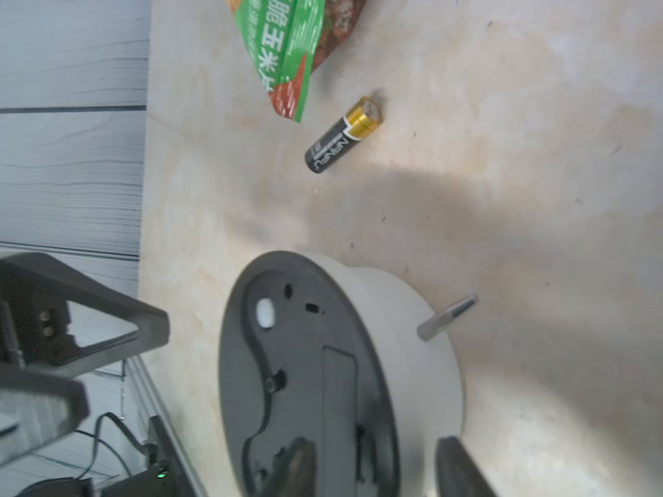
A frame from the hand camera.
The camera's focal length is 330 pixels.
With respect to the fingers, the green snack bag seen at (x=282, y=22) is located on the left.
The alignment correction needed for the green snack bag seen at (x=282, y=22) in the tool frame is 4.1 cm left and 10.9 cm up.
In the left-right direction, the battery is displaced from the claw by 1.7 cm left.
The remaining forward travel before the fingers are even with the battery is 11.1 cm.
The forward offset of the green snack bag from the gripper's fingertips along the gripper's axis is 10.3 cm.
